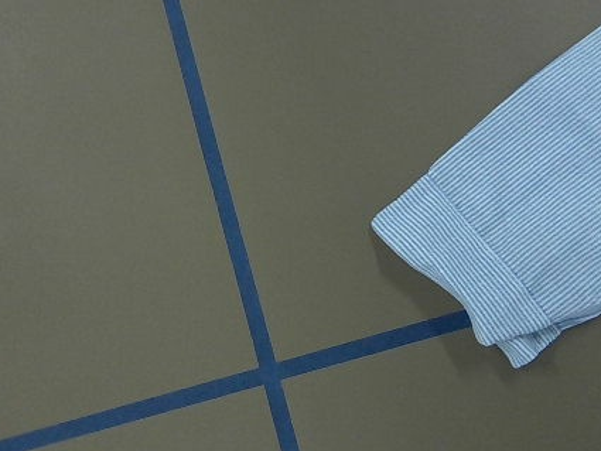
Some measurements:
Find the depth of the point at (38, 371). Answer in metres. The depth is 0.392 metres.
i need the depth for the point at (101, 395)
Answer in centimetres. That's 38.7 centimetres.
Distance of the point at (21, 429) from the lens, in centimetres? Roughly 38.9 centimetres.
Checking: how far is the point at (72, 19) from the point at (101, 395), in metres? My estimate is 0.231 metres.
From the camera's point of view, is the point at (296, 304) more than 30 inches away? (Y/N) N
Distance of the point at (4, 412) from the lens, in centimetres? About 39.1 centimetres from the camera.
